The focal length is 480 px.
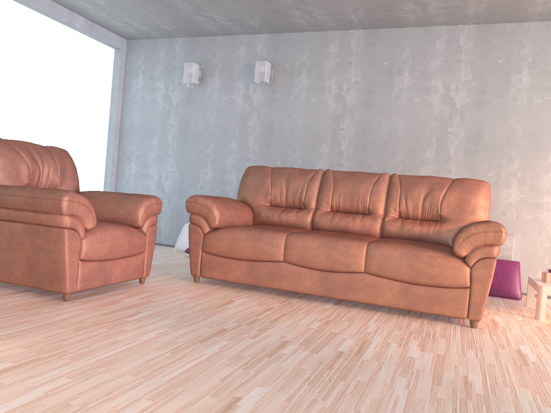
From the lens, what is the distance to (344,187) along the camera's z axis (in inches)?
152

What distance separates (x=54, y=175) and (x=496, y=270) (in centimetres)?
361

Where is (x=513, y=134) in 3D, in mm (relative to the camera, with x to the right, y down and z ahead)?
(2174, -662, 4366)

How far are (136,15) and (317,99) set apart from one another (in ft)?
6.87

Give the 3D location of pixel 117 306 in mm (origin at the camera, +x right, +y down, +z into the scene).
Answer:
(-884, 560, 2663)

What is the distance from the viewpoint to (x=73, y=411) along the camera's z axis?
4.64 feet

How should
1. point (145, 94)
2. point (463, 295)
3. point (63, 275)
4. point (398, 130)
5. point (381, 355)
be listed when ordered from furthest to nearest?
point (145, 94) → point (398, 130) → point (463, 295) → point (63, 275) → point (381, 355)

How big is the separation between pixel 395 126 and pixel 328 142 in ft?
2.27

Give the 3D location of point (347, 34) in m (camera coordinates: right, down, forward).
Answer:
(0.75, -1.77, 4.92)

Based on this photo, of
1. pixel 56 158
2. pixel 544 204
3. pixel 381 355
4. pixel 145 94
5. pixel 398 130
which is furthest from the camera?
pixel 145 94

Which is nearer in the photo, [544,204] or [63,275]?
[63,275]

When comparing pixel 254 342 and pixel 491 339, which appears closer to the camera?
pixel 254 342

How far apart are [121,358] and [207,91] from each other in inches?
161

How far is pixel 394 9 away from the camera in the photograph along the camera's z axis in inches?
170

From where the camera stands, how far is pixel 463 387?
1882mm

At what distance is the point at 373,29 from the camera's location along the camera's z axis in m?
4.83

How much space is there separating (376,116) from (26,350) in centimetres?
384

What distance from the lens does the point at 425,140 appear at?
4635 mm

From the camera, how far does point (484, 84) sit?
4457mm

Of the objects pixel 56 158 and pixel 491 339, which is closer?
pixel 491 339

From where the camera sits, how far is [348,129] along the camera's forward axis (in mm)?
4904

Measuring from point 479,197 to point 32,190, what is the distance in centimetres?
300

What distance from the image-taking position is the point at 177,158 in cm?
562
